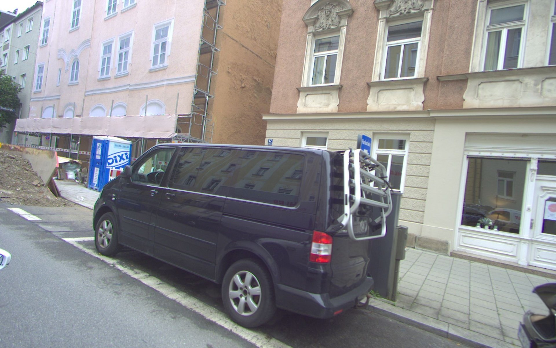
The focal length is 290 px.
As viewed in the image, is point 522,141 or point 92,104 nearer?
point 522,141

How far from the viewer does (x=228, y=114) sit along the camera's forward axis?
549 inches

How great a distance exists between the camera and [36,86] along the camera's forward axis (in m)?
22.2

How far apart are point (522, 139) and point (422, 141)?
2265 millimetres

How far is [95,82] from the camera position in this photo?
16.9m

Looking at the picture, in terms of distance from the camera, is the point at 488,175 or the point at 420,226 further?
the point at 488,175

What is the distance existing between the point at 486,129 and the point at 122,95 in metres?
15.9

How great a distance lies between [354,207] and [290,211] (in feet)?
2.04

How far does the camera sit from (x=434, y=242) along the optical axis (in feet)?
25.5

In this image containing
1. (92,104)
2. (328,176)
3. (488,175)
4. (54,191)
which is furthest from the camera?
(92,104)

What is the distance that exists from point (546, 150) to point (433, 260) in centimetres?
373

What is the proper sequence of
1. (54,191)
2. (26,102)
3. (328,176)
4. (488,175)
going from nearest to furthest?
(328,176) < (54,191) < (488,175) < (26,102)

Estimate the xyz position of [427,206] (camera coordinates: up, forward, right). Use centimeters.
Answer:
(-66, 809, 420)

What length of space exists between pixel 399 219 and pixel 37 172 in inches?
482

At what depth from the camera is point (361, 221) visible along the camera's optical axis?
123 inches

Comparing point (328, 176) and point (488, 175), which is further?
point (488, 175)

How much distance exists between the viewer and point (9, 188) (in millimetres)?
8719

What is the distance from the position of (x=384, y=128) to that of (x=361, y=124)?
745mm

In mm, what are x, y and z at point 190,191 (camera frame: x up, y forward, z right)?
(-125, 3681, -1149)

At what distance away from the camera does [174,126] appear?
37.0ft

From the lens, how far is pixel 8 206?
282 inches

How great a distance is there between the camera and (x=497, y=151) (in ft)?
24.5

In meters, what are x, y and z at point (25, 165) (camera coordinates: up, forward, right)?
(0.58, 10.54, -9.34)
